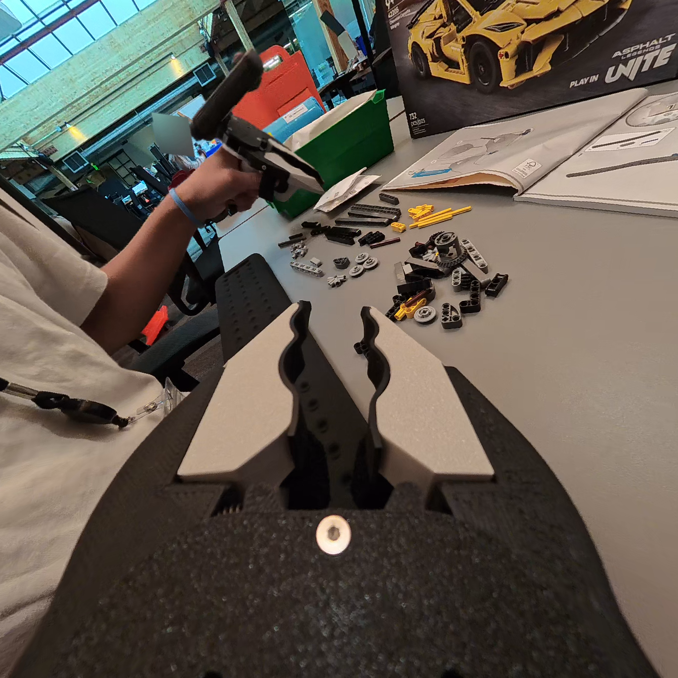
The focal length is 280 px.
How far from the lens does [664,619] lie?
0.101m

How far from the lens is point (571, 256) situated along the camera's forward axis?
0.224 meters

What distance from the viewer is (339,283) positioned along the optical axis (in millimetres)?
344

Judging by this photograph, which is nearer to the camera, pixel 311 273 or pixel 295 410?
pixel 295 410

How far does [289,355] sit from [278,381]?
15 millimetres

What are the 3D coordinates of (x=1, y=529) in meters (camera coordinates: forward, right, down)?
(0.159, -0.188, 0.106)

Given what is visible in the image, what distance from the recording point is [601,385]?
15.8 cm

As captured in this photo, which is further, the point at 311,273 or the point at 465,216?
the point at 311,273

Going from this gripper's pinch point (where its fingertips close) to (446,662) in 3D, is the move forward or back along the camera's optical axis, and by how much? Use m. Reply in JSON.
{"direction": "back", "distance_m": 0.115}

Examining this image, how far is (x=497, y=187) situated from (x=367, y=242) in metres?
0.163

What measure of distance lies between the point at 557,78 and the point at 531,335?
427 millimetres

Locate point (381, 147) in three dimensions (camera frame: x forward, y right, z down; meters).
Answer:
(0.591, 0.088, -0.398)

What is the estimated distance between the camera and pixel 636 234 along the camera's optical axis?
0.211m

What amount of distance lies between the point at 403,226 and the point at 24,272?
1.459 feet

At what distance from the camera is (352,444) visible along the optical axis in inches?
7.10

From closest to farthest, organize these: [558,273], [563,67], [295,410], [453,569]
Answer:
[453,569], [295,410], [558,273], [563,67]

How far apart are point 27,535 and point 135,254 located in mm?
396

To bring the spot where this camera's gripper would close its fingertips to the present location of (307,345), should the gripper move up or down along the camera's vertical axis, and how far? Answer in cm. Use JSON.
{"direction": "down", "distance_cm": 2.1}

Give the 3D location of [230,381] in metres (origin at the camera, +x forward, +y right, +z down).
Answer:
(0.088, -0.034, 0.013)

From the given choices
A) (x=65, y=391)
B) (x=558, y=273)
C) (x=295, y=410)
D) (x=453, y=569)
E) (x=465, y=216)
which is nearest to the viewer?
(x=453, y=569)

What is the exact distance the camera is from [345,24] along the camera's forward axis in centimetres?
484.0

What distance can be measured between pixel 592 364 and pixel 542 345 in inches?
1.08

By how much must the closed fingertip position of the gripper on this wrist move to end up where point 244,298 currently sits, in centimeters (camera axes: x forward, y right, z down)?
(24.4, -13.1, -4.1)

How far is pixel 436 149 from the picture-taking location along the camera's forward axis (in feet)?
1.640

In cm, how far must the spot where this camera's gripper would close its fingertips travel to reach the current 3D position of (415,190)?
36.9

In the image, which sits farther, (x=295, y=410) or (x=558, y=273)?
(x=558, y=273)

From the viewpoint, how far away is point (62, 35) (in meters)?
4.627
